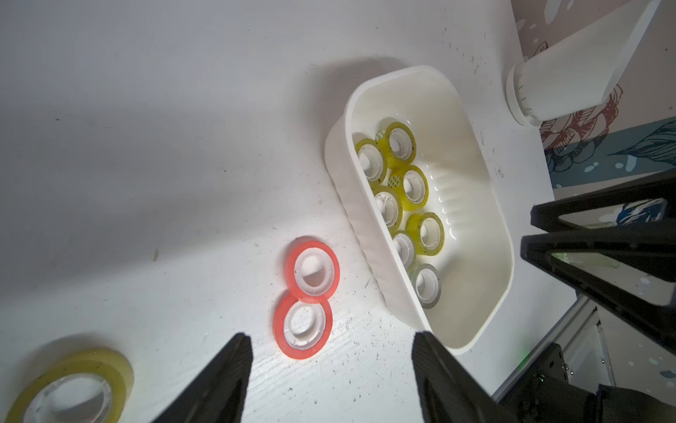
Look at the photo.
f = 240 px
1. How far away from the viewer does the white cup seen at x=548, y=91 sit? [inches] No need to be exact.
The camera is 15 inches from the white cup seen at x=548, y=91.
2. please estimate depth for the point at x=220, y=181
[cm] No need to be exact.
Its depth is about 20 centimetres.
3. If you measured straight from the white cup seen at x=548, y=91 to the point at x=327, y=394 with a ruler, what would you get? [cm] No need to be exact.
Close to 53 centimetres.
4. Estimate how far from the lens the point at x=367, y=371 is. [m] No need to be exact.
Estimated at 0.24 metres.
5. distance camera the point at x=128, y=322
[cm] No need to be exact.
Maybe 16 centimetres.
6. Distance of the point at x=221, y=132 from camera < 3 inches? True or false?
false
